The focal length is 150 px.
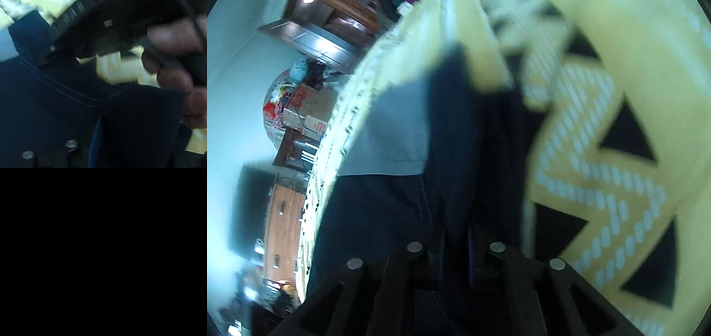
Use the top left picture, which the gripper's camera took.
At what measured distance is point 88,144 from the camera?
7.9 cm

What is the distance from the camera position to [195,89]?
0.242 feet

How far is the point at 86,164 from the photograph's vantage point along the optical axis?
2.68 inches

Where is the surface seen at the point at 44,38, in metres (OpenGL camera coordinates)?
(-0.055, 0.040, -0.125)

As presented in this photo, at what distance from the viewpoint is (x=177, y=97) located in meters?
0.06

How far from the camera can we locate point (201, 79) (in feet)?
0.24

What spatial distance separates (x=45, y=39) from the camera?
0.12m

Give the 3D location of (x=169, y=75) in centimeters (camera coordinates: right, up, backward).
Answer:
(3.6, 0.4, -7.7)

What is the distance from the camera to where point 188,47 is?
70mm

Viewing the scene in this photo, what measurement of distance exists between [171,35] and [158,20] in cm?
1.4

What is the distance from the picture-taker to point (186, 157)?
0.06m

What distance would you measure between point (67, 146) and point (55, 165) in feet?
0.05

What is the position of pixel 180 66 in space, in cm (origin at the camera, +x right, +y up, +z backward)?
(4.3, 0.9, -7.5)

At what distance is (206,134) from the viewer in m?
0.12
